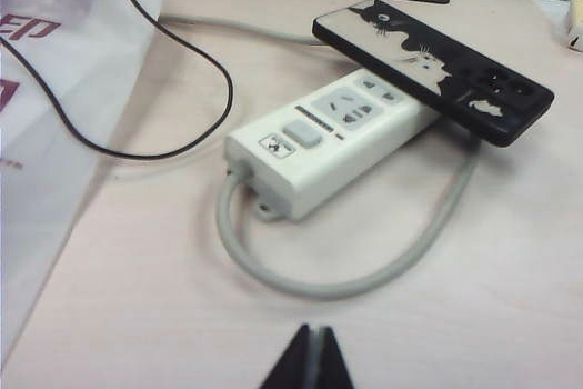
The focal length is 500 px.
Q: Tell me if the white bag near (68, 19) is further right than the fingers.
A: no
Q: Side of the power strip near (304, 150) with respect to the end effector: left or right?
A: left
Q: Given the gripper's current pointing direction, how far ahead of the fingertips is the white bag near (68, 19)?
A: 26.5 centimetres
